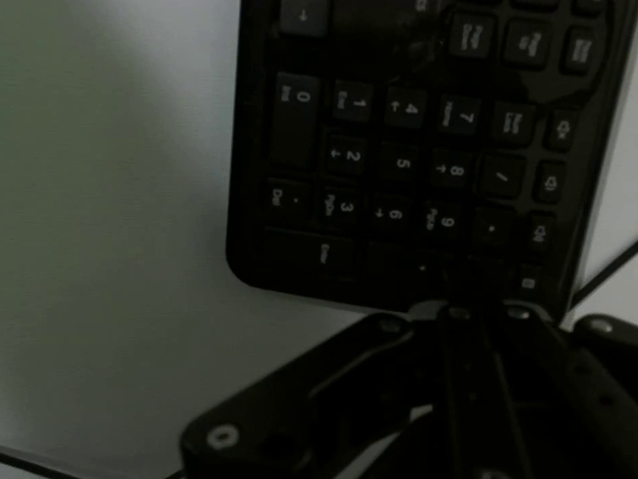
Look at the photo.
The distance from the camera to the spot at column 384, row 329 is 117 millimeters.
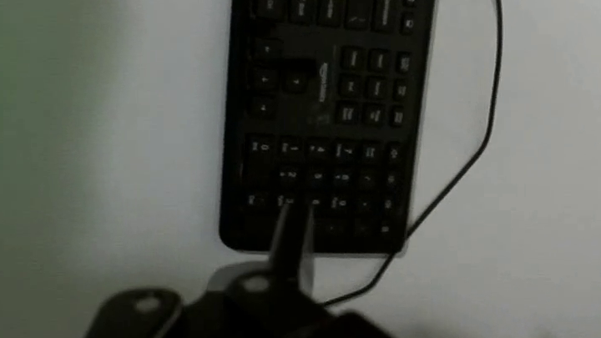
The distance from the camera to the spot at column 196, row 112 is 417 millimeters.
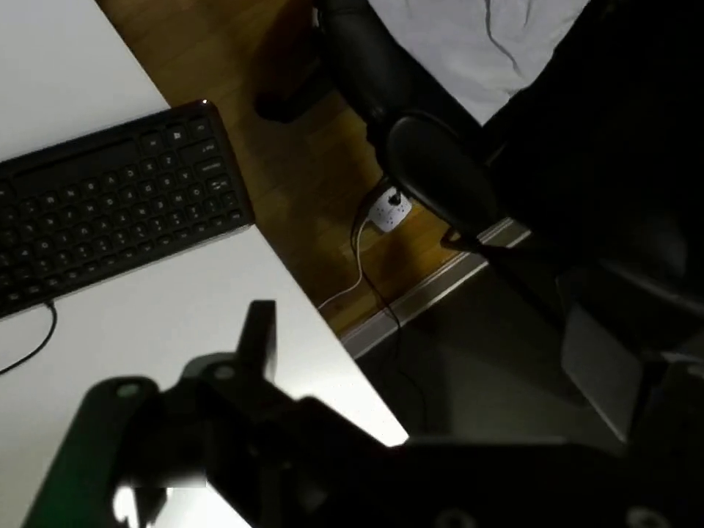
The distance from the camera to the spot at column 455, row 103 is 937 millimeters.
